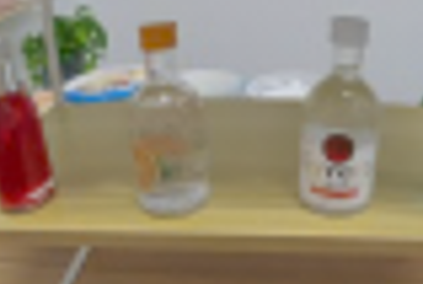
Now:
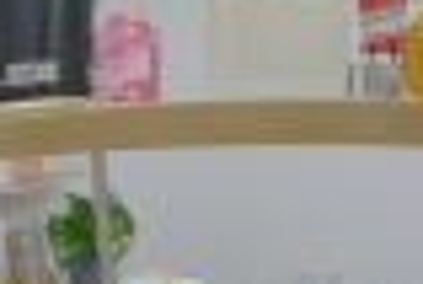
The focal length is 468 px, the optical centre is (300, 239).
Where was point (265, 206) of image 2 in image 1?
[239, 14]
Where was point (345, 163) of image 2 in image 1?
out of view
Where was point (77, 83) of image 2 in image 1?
out of view
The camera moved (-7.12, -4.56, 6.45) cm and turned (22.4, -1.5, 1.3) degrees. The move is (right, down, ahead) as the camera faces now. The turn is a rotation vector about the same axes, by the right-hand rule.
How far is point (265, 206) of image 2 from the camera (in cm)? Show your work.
Match in image 1: (239, 14)
Lens distortion: too large to triangulate
Depth ≈ 200.3 cm
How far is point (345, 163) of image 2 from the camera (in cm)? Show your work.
Match in image 1: out of view, so can't triangulate
Depth ≈ 195.5 cm
